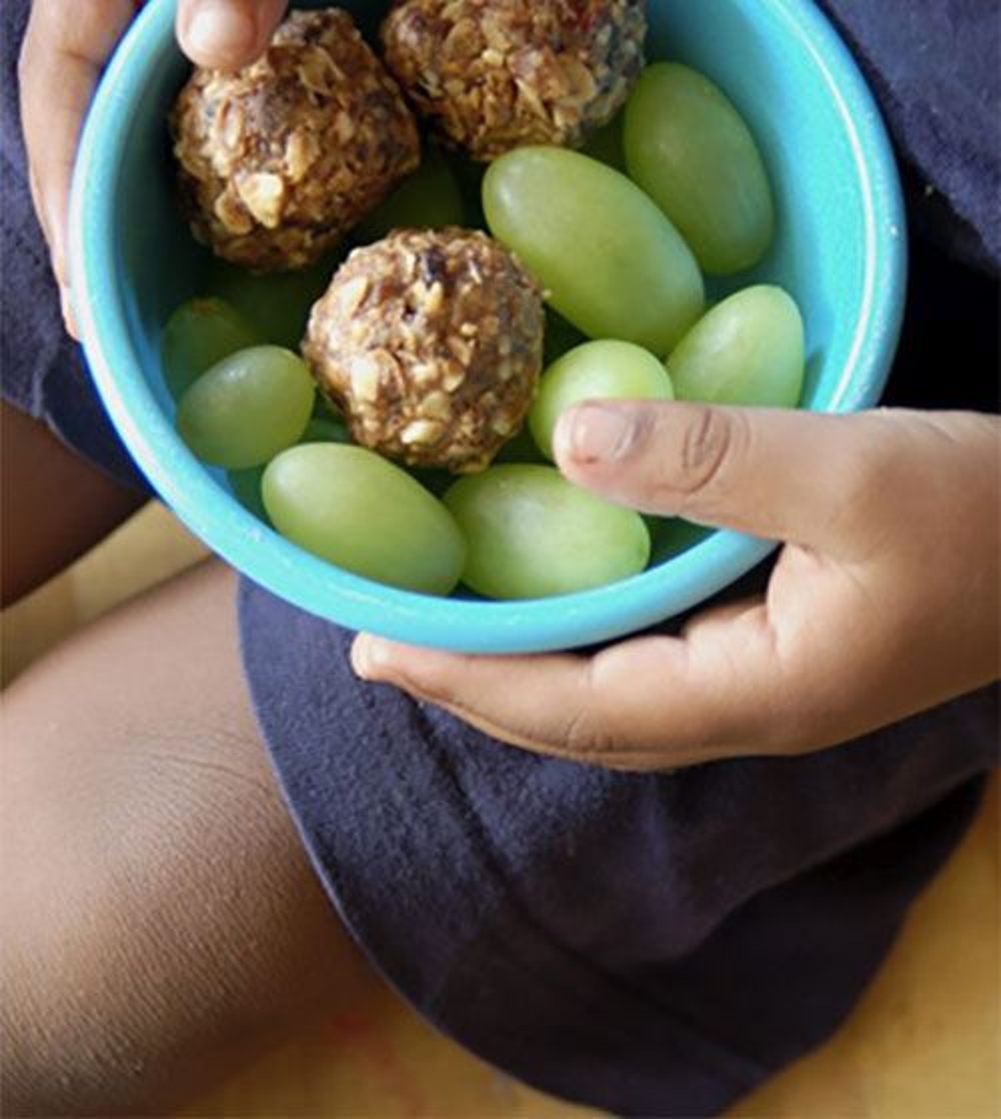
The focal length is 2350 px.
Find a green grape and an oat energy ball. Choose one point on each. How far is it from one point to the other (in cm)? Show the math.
Green grape: at (595, 245), depth ≈ 32.6 cm
Oat energy ball: at (291, 145), depth ≈ 31.9 cm
Difference in the image plane ≈ 4.3 cm
Depth difference = 32.6 − 31.9 = 0.7 cm
Straight-line distance = √(difference in the image plane² + depth difference²) = √(4.3² + 0.7²) = 4.4 cm
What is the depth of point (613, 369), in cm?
31.2
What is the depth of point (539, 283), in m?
0.325
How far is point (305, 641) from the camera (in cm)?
37.9
